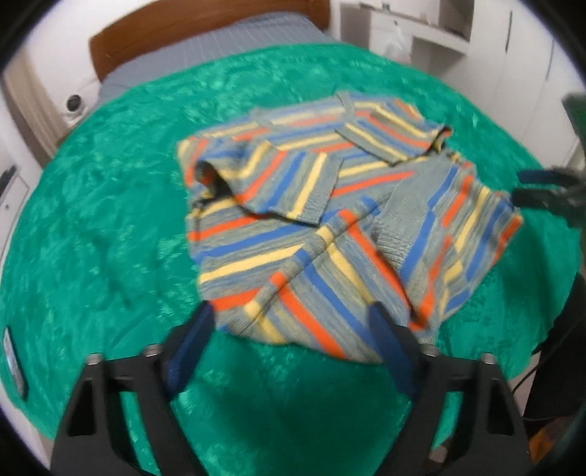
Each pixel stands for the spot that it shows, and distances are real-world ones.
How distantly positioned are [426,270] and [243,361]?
15.0 centimetres

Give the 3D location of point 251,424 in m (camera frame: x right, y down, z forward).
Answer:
(-0.029, 0.136, 0.126)

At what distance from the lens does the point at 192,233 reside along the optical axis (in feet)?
0.681

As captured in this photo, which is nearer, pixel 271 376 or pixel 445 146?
pixel 271 376

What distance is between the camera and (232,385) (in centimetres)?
14.2

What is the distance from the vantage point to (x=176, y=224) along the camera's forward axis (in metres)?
0.213

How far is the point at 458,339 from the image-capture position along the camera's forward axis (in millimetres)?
145

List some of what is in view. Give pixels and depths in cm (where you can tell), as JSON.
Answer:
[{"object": "green bedspread", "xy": [109, 219], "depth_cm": 22.6}, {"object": "phone", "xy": [13, 359]}, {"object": "small striped sweater", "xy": [311, 219], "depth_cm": 20.5}]

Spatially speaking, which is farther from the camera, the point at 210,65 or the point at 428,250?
the point at 210,65

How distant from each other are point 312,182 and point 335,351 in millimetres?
165

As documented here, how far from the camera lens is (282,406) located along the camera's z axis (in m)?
0.132

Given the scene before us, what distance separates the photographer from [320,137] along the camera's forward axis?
28.1cm

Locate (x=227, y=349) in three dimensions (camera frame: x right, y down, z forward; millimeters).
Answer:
(-49, 83, 157)

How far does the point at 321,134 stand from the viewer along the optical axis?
11.20 inches

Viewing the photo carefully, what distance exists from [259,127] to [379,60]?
0.609 m

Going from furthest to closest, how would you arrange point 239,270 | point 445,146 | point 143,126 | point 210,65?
1. point 210,65
2. point 143,126
3. point 445,146
4. point 239,270

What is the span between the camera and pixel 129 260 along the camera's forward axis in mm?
192

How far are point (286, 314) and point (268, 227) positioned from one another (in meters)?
0.081
